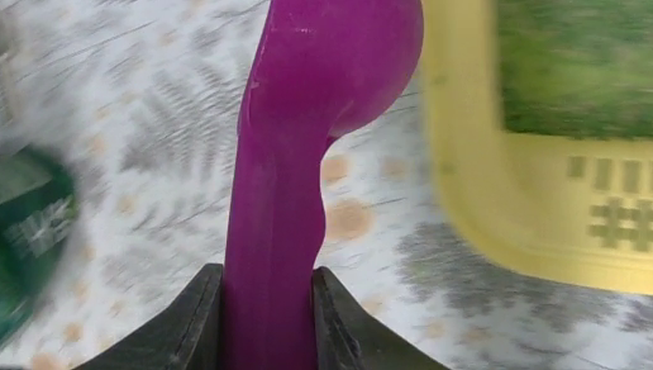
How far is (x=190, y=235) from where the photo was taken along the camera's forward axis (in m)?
0.442

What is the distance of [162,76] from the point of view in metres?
0.440

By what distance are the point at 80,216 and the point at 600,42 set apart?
1.374 feet

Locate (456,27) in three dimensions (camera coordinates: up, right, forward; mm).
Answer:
(76, 62, 275)

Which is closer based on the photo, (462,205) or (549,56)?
(462,205)

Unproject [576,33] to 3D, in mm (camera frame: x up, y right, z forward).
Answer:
(95, 156, 365)

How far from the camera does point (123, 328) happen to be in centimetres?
46.2

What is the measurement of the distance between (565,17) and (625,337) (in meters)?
0.210

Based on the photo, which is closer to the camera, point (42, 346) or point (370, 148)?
point (370, 148)

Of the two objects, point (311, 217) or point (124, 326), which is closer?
point (311, 217)

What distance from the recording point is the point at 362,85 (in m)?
0.132

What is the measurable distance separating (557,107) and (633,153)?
87 mm

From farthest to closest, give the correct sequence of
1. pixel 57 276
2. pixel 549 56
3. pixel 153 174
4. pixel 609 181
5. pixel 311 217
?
pixel 57 276
pixel 153 174
pixel 549 56
pixel 609 181
pixel 311 217

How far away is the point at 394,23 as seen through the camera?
13.4cm

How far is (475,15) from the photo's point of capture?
26.6 centimetres

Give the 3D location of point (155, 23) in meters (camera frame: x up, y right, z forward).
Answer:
(0.132, -0.141, 0.439)

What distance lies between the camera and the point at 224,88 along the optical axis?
1.403ft

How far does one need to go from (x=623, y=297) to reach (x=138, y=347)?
36.4cm

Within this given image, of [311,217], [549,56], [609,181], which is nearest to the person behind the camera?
[311,217]

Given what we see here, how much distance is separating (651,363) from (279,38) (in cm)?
35.7

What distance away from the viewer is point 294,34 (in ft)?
0.415

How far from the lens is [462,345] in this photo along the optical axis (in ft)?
1.295

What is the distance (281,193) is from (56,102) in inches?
16.50
